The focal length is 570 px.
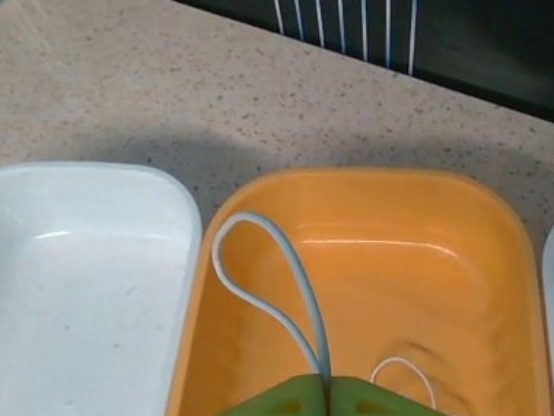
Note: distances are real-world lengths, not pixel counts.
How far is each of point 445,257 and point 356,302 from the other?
59 mm

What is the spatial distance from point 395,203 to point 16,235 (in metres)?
0.24

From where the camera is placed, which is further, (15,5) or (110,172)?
(15,5)

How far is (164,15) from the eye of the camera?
19.03 inches

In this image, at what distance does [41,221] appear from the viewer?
1.232ft

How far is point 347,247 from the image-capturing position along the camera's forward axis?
0.34 m

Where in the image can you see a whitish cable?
(266,278)

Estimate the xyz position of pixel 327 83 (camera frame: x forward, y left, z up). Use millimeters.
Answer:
(417, -37, 91)

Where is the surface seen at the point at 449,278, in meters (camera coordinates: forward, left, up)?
(0.325, -0.100, -0.041)

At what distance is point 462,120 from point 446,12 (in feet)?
0.24

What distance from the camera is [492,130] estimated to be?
374 millimetres

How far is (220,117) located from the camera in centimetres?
42.0

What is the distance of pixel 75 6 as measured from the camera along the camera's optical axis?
1.669 feet

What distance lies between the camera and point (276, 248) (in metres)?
0.35

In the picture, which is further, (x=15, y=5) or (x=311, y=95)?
(x=15, y=5)

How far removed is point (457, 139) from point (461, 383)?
6.34 inches

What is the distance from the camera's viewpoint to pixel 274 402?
0.269 feet
